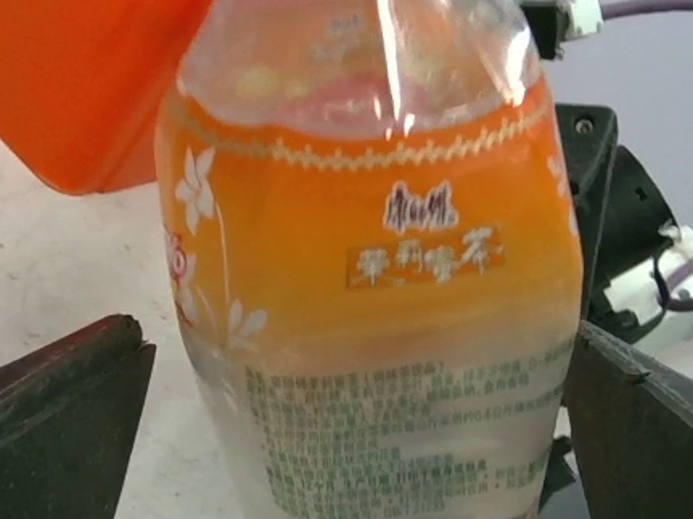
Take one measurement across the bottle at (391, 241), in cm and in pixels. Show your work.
Actual span ≈ 6.6 cm
Edges: (171, 269), (573, 218)
Apparent span = √((573 − 171)² + (269 − 218)²) = 405 px
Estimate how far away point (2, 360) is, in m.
0.448
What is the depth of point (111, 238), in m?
0.591
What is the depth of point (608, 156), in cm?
24.7
